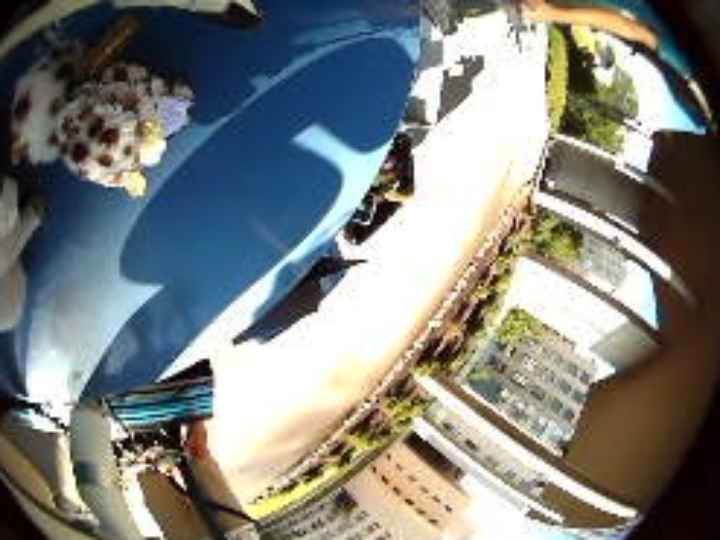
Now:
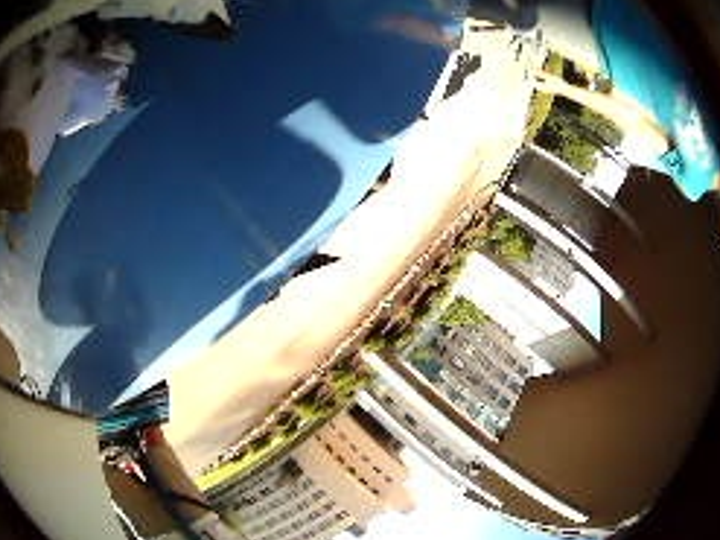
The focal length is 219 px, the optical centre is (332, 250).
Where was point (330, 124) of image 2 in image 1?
[320, 134]
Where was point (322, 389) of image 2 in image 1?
[376, 417]
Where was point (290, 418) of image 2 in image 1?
[342, 449]
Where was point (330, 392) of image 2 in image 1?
[385, 420]
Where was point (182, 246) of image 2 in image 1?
[226, 222]
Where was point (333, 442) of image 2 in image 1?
[389, 473]
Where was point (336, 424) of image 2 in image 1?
[392, 455]
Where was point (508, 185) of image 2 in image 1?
[544, 181]
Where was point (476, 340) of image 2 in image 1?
[536, 352]
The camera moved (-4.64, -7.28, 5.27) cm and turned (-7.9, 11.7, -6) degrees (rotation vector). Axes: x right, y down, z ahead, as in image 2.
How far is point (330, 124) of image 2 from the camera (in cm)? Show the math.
In image 1: (320, 134)
Lens distortion: too large to triangulate
Depth ≈ 17.3 cm
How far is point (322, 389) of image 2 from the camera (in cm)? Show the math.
In image 1: (376, 417)
Lens distortion: too large to triangulate
Depth ≈ 412.7 cm
